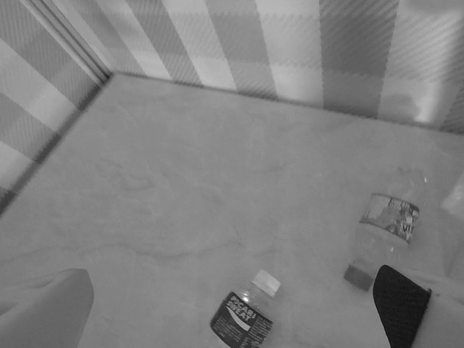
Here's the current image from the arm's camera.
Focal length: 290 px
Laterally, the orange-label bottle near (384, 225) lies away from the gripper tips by 7 inches right.
